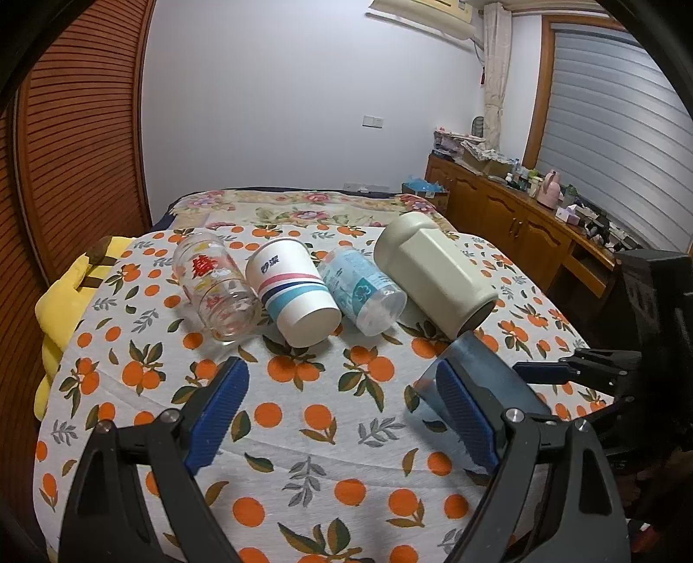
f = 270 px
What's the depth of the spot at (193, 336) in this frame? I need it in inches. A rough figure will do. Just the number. 9
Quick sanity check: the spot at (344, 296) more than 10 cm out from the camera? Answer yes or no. Yes
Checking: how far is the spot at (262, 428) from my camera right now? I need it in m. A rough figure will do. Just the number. 0.17
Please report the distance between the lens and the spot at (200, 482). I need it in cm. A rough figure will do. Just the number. 12
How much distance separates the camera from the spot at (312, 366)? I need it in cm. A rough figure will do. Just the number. 22
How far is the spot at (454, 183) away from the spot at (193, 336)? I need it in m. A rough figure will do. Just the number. 2.14
